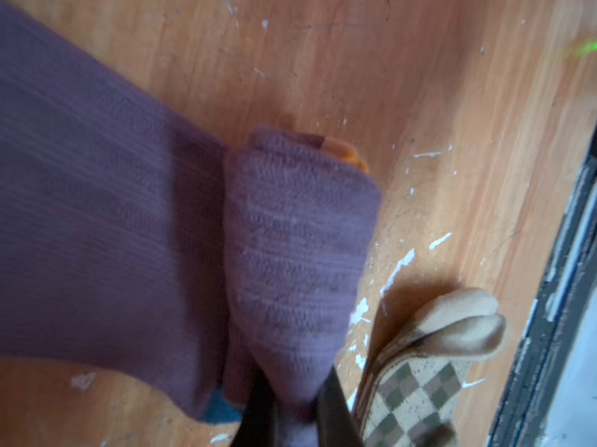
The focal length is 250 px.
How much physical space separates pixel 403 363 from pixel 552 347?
24.2 centimetres

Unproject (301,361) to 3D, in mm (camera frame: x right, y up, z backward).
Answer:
(1, -32, -63)

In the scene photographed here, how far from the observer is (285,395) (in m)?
0.065

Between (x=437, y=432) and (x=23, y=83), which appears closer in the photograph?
(x=23, y=83)

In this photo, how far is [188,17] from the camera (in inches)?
3.07

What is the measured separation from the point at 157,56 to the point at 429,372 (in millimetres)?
204

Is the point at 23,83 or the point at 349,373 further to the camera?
the point at 349,373

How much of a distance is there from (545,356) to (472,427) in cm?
12.0

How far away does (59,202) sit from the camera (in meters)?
0.068

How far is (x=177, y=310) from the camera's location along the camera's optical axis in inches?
3.42

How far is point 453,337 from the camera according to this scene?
13.5 centimetres

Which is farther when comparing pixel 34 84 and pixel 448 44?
pixel 448 44

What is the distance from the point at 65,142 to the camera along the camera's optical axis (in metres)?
0.066

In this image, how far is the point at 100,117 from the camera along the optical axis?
0.068 m

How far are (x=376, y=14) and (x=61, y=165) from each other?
0.127m

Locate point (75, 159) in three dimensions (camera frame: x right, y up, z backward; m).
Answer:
(-0.062, 0.017, -0.068)

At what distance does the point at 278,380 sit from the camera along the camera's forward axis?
0.208 feet
